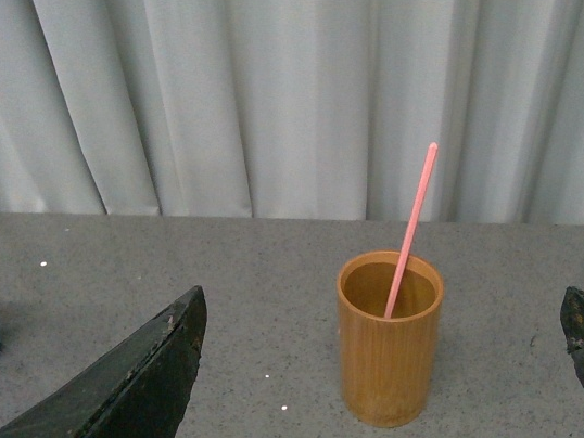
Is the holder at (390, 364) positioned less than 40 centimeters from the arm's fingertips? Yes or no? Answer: yes
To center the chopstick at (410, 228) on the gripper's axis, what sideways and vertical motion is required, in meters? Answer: To center the chopstick at (410, 228) on the tool axis, the gripper moves 0.049 meters right and 0.129 meters down.
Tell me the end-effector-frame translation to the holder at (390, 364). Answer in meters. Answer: The fingertips will meet the holder at (390, 364) after a gripper-frame move of 0.029 meters right, 0.202 meters down and 0.146 meters forward.
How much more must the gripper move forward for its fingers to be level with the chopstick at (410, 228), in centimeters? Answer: 22.3 centimeters from the fingertips.
